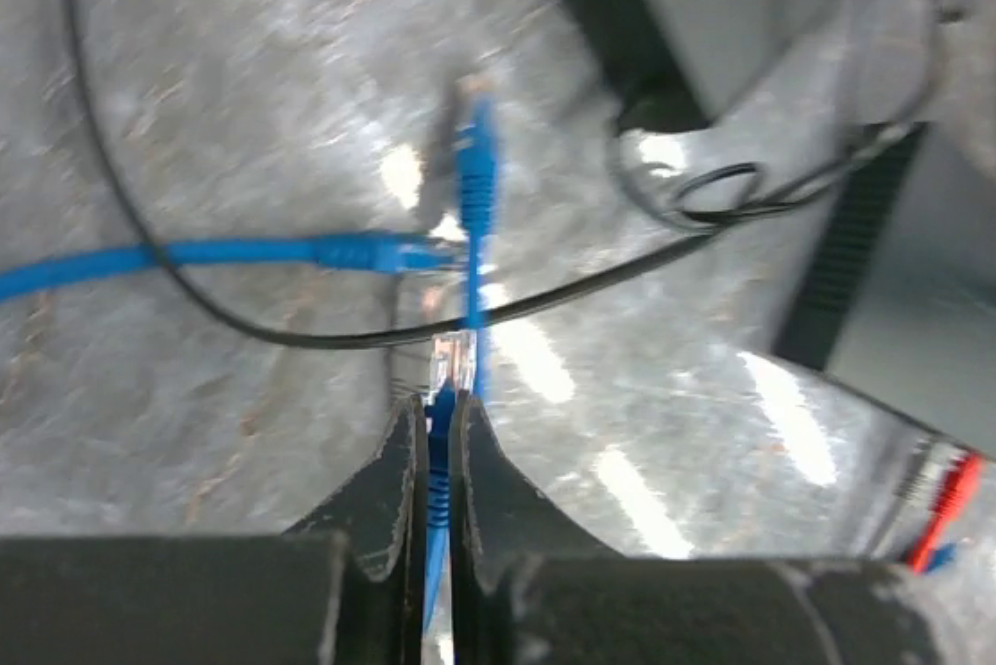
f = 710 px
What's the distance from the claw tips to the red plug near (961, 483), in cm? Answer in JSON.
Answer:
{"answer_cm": 31.0}
